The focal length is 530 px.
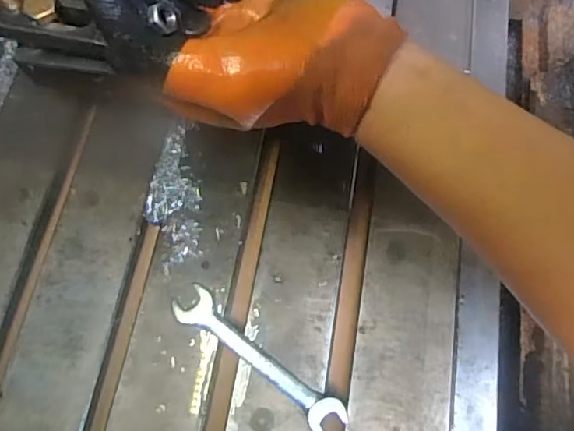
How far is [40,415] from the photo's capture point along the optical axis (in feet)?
1.569

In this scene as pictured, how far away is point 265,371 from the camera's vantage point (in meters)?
0.474

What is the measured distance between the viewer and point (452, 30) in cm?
58.3

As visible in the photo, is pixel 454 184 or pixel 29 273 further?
pixel 29 273

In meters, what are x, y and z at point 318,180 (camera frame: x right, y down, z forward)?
(0.033, -0.036, 0.525)

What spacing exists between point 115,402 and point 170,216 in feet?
0.557

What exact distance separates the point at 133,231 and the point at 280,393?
20.7cm

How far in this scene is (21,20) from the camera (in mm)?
414

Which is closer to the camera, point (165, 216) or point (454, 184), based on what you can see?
point (454, 184)

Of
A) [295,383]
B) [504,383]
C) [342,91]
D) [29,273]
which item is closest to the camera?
[342,91]

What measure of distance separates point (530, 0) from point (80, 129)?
43.98 inches

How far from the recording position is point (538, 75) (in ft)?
3.724

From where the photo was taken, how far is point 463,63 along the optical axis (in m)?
0.574

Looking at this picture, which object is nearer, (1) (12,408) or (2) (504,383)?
(1) (12,408)

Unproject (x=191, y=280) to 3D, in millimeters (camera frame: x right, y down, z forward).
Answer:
(-86, 59, 503)

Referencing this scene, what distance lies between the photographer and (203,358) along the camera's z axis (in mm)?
482

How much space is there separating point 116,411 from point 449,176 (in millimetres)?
359

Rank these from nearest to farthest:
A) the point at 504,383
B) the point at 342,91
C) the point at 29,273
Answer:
1. the point at 342,91
2. the point at 29,273
3. the point at 504,383

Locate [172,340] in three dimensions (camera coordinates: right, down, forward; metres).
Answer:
(-0.101, 0.111, 0.492)

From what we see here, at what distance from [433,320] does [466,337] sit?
0.298 feet

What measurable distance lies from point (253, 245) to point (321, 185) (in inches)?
3.48

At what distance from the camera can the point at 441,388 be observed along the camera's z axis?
46.2cm

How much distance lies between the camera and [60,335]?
0.497 meters
